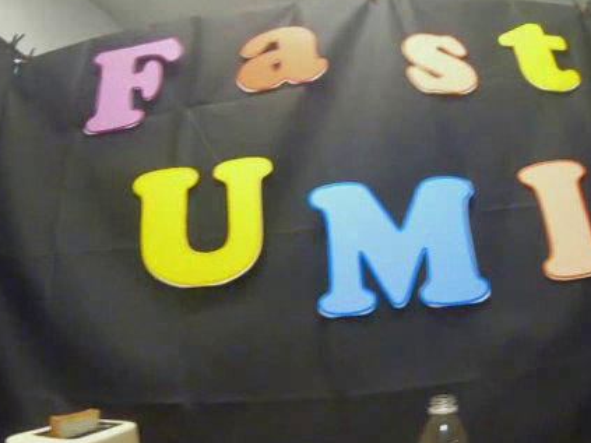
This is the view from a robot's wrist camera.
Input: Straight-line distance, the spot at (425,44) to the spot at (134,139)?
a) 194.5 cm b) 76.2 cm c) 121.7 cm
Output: b) 76.2 cm
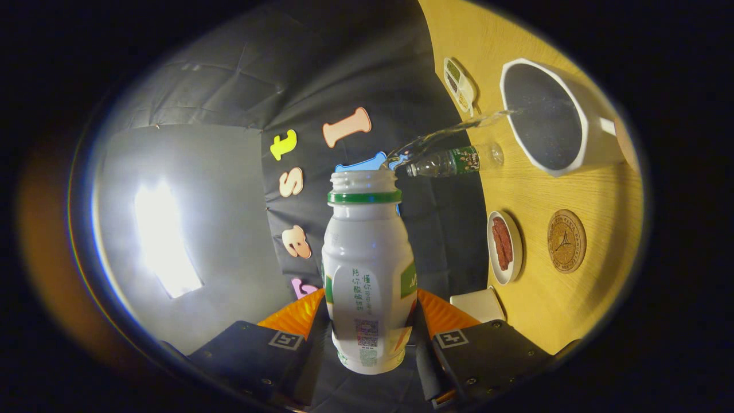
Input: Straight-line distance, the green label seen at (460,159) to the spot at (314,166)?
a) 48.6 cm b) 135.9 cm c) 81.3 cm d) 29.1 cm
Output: c) 81.3 cm
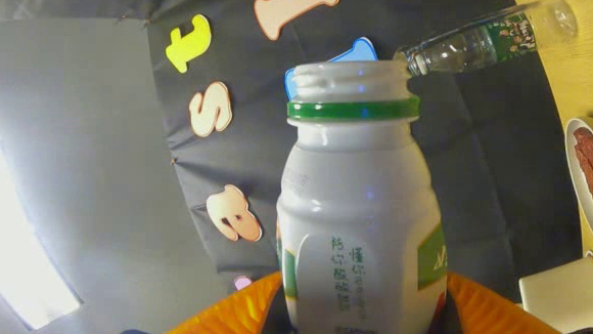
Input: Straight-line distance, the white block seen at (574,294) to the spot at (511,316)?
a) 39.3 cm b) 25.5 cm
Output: a) 39.3 cm
